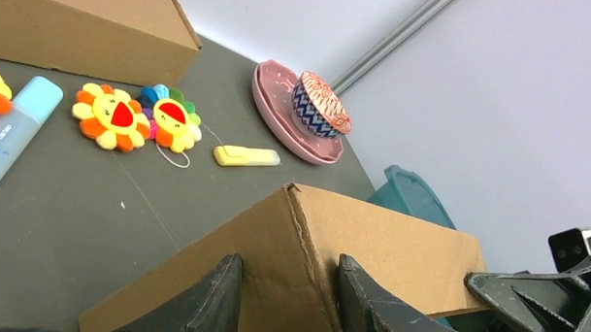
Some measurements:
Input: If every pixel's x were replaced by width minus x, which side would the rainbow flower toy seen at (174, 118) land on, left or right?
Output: Right.
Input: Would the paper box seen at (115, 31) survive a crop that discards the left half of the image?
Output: No.
